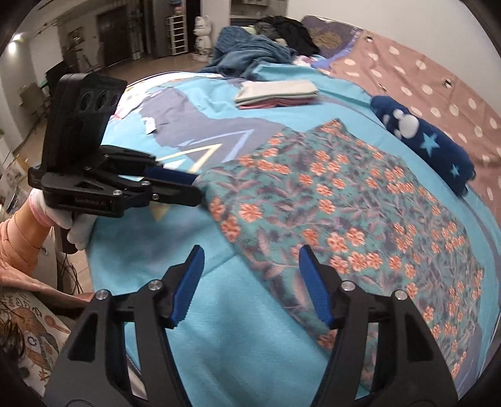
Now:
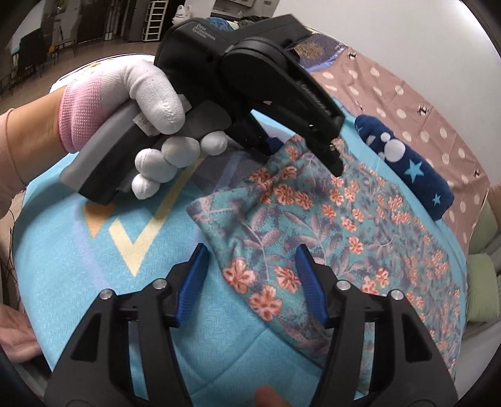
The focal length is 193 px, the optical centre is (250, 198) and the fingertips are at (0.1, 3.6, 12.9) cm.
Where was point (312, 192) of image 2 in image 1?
[293, 165]
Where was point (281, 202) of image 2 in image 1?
[260, 170]
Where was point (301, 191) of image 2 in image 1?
[281, 164]
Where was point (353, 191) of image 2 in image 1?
[340, 164]
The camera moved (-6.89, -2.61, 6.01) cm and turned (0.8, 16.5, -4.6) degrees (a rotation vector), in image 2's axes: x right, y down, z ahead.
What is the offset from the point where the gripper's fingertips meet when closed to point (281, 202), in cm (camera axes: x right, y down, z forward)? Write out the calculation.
Match in image 1: (260, 170)
Lens distortion: small
With the camera's turn undone = (260, 170) rotated by (-0.8, -16.5, 4.6) degrees = (206, 171)
Disparity in x = 206 - 281 = -75 px
Pixels from centre = 206 - 250 = -44 px
Depth = (focal length * move right - pixels from centre * move ahead) / disparity = (193 * (-6.89) - (-44) * 6.01) / (-75) = (-1329.77 - (-264.44)) / (-75) = -1065.33 / (-75) = 14.2 cm
Right of the camera = (x - centre x) * depth / focal length = (281 - 250) * 14.2 / 193 = 2.3 cm
Down from the camera = (y - centre y) * depth / focal length = (202 - 198) * 14.2 / 193 = 0.3 cm
Offset = (right, down, depth) - fingertips = (2.3, 0.3, 14.2) - (0.1, 3.6, 12.9) = (2.2, -3.3, 1.3) cm
Would closing now pinch that exact spot? no
